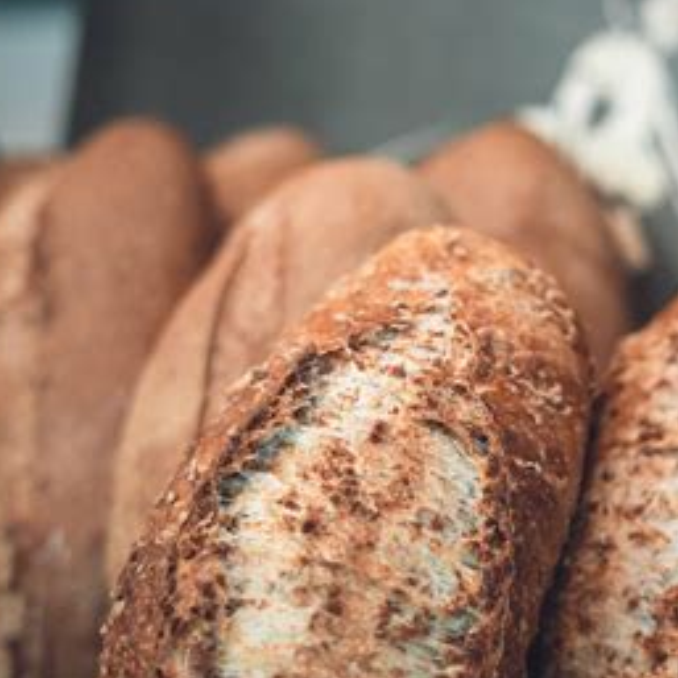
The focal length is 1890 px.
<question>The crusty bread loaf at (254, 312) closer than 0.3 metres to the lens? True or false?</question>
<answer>false</answer>
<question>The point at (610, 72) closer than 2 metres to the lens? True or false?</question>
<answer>true</answer>
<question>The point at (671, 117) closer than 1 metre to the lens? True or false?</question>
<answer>true</answer>
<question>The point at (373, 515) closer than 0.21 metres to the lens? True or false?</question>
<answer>false</answer>
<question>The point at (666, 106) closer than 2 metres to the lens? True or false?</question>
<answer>true</answer>
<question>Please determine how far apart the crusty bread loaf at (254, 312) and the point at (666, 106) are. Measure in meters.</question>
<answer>0.193 metres</answer>
